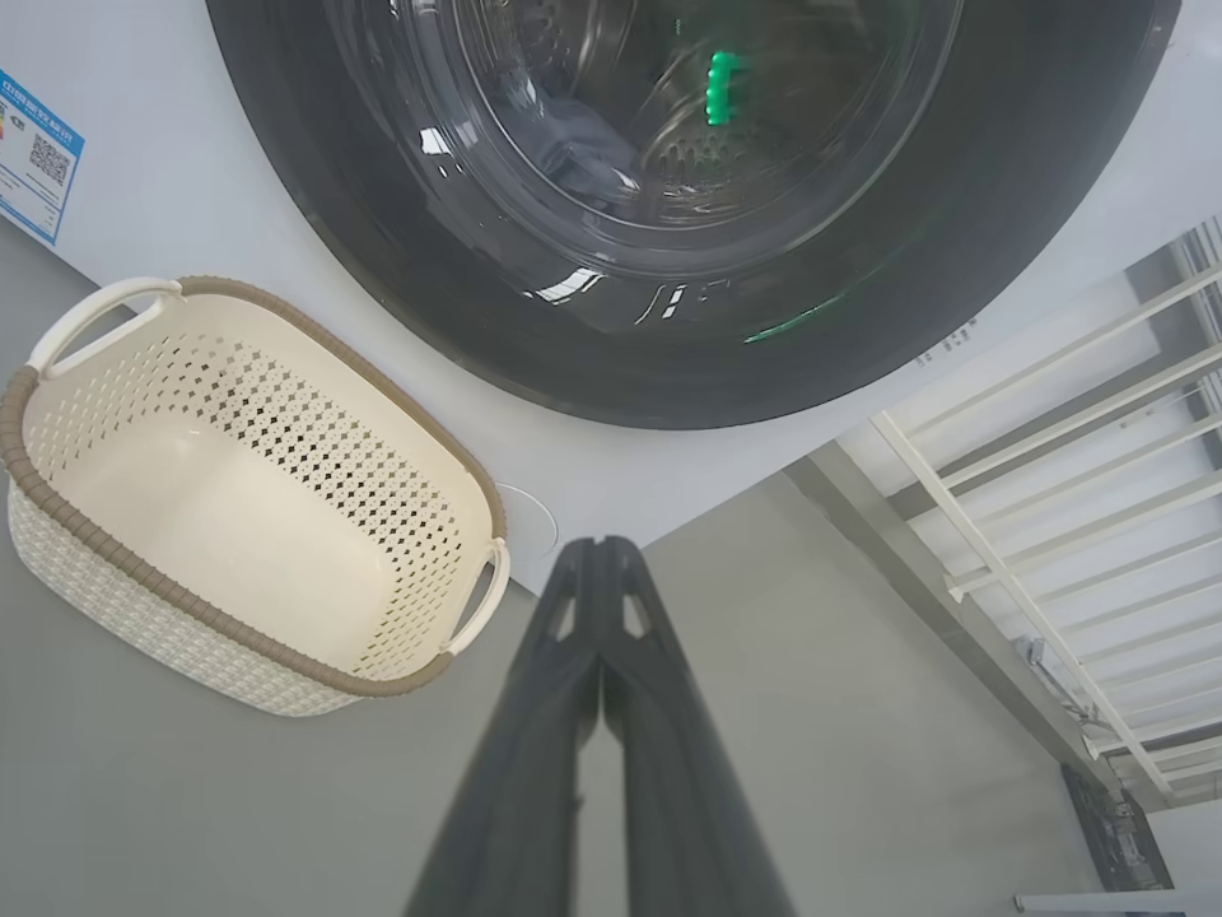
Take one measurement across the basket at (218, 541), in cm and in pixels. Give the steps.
Physical size ≈ 22.9 cm
Endpoints: (138, 648), (357, 356)
Apparent size = √((357 − 138)² + (648 − 356)²) = 365 px
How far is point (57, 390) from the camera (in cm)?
31.8
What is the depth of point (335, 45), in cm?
32.3
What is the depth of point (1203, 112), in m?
0.303
